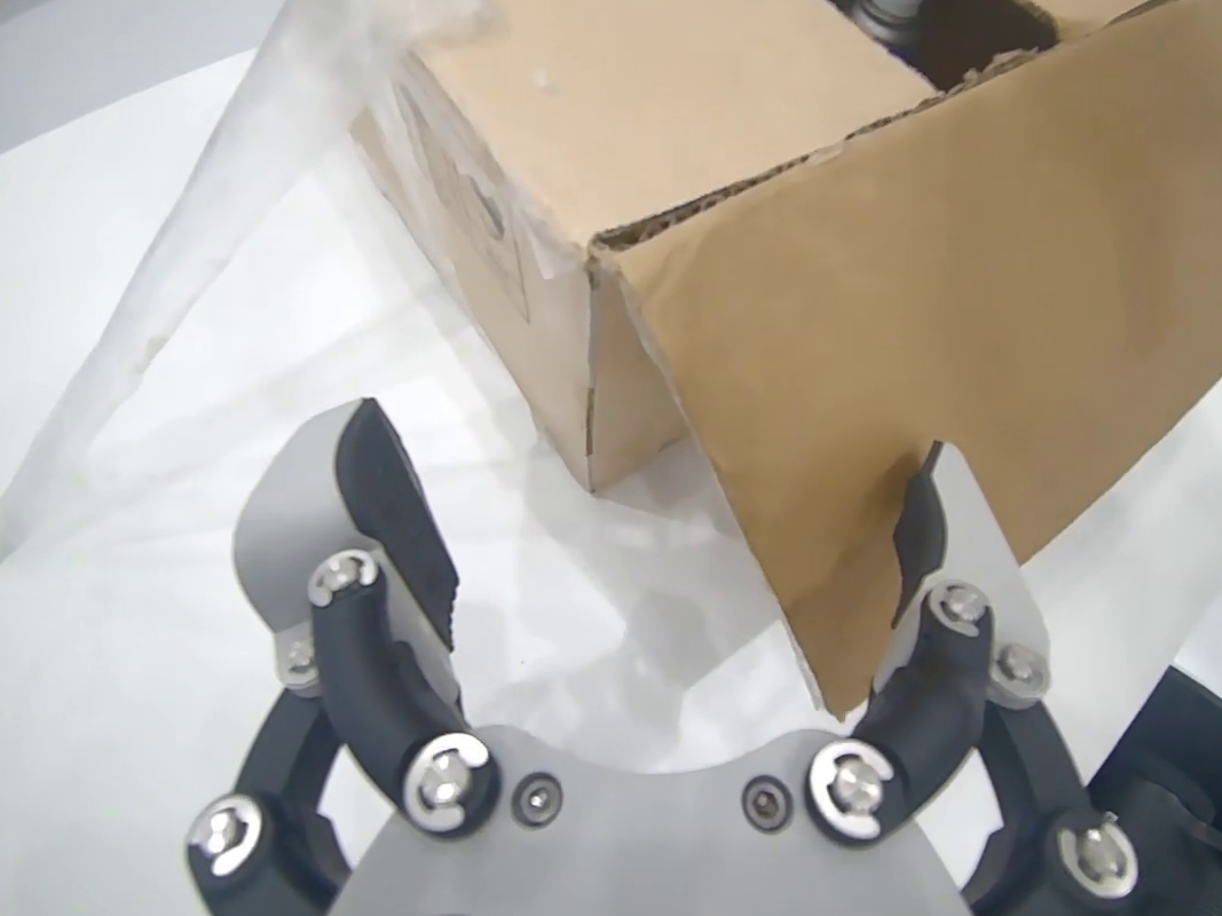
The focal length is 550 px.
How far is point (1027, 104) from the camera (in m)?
0.132
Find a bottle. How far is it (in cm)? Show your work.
Position in the image: (887, 13)
Edge pixels: (858, 1), (918, 9)
Size in pixels = √((918 - 858)² + (9 - 1)²) = 61 px
Physical size ≈ 2.7 cm
Distance = focal length × physical size / size in pixels = 550 × 2.7 / 61 = 24.3 cm
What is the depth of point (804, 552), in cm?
12.9
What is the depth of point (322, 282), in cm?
27.4
